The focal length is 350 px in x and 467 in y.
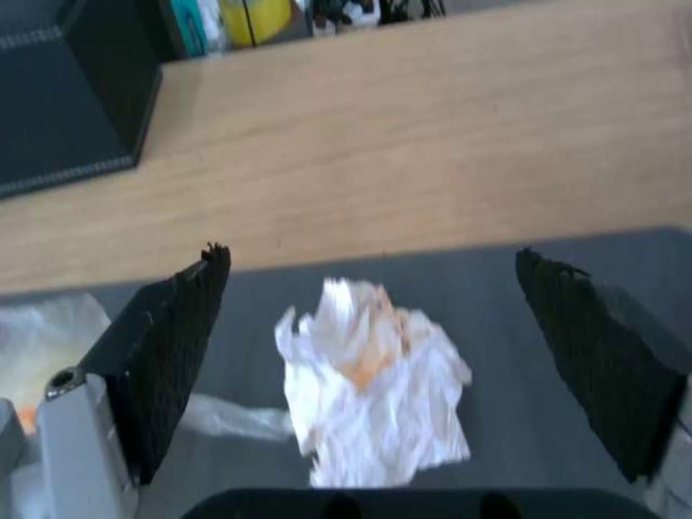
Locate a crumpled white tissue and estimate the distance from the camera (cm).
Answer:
[374,383], 14.1 cm

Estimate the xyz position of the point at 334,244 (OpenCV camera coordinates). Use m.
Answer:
(-0.009, -0.008, 0.240)

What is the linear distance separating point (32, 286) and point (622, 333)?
0.34 m

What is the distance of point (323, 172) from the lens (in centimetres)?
27.6

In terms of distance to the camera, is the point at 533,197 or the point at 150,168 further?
the point at 150,168

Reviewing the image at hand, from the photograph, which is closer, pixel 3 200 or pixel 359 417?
pixel 359 417

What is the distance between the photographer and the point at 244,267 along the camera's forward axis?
9.38 inches

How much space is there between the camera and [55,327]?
161 mm

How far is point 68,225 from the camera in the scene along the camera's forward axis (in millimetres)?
275

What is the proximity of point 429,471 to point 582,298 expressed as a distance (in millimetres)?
103

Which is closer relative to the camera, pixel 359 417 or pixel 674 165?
pixel 359 417

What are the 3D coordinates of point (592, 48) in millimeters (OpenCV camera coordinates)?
(236, -154, 335)

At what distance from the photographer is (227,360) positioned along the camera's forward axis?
0.20 metres

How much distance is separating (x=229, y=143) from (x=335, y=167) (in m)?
0.10

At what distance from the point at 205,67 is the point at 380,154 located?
0.751 ft

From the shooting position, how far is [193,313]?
100 millimetres

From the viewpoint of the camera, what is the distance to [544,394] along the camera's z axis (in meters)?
0.18

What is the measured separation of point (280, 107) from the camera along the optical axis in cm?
32.6
